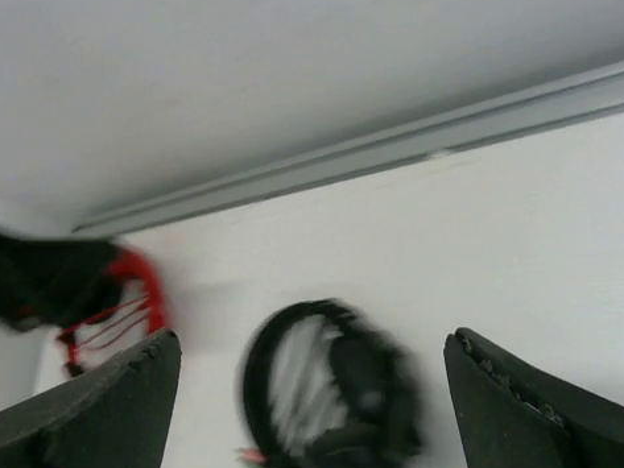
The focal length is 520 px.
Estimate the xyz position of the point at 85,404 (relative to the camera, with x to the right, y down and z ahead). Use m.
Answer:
(-0.039, 0.029, 0.088)

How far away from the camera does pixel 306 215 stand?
55.8 cm

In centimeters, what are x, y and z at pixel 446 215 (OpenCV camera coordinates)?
(12.0, -1.6, 46.2)

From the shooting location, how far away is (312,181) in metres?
0.590

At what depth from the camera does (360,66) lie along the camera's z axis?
1.619 ft

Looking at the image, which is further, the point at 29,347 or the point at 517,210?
the point at 29,347

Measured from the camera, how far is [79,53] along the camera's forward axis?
20.05 inches

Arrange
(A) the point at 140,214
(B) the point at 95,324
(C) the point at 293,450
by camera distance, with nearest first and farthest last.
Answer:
(C) the point at 293,450, (B) the point at 95,324, (A) the point at 140,214

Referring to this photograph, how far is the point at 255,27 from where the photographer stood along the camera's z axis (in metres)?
0.458

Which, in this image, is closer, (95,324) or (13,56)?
(13,56)

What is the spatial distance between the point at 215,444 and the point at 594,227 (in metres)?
0.409

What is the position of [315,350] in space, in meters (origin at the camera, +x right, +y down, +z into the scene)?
(0.004, 0.112, 0.495)

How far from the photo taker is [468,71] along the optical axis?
0.484m

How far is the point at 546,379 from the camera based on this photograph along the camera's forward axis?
99 mm

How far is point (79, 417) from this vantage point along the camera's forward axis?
85 millimetres

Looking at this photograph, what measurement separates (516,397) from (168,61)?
49.4 cm

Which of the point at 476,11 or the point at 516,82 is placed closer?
the point at 476,11

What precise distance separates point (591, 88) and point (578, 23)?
0.057 m

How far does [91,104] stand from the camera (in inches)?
23.23

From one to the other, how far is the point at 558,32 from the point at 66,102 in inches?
19.87

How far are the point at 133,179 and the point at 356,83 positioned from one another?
39.0 cm

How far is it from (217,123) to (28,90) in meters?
0.205

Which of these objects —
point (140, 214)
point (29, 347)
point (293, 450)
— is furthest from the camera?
point (29, 347)
